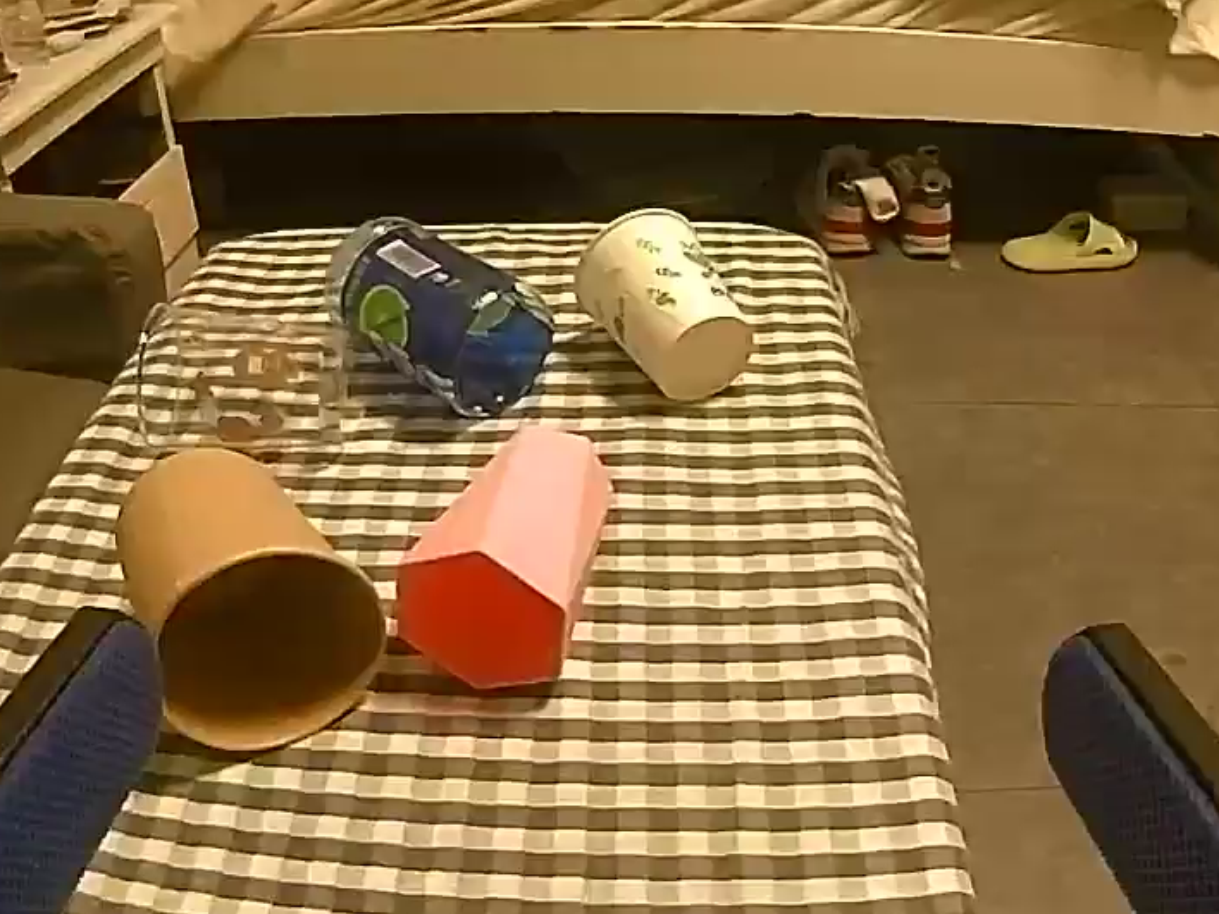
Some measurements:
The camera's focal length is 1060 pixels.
If a hook dragged the brown paper cup at (267, 623) horizontally until it lined up with the picture's centre, would it move right or left? Answer: Right.
Does the left side of the frame lie nearer to the brown paper cup at (267, 623) than the right side does? Answer: Yes.
Cropping in from just one edge, from which edge, bottom or top, would the brown paper cup at (267, 623) survive longer than the white cup at (651, 283)? Answer: Top.
Would the brown paper cup at (267, 623) have a bigger row number than the white cup at (651, 283) in an image array where row 0 is the top? Answer: Yes.
